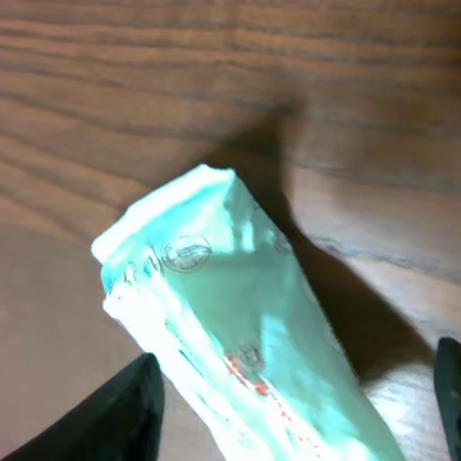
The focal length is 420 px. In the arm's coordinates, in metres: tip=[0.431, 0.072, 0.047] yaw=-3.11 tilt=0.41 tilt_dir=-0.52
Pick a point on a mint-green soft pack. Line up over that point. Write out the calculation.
Mint-green soft pack: at (211, 301)
Where the gripper would land: (343, 295)
Gap right in the picture: about -0.030 m
Gap up in the picture: about 0.008 m
Picture right, in the arm's axes = (cos(yaw), sin(yaw)) = (cos(-3.11), sin(-3.11)) = (-1.000, -0.032)
Picture up, in the arm's axes = (-sin(yaw), cos(yaw)) = (0.032, -1.000)
Move = gap right * picture right + gap up * picture up = -0.030 * (-1.000, -0.032) + 0.008 * (0.032, -1.000) = (0.030, -0.007) m
Target = tip + move = (0.431, 0.072) + (0.030, -0.007) = (0.461, 0.065) m
Distance to move = sqrt(0.030^2 + (-0.007)^2) = 0.031 m
Lined up before moving (within 0.02 m)? 0.031 >= 0.02, so no
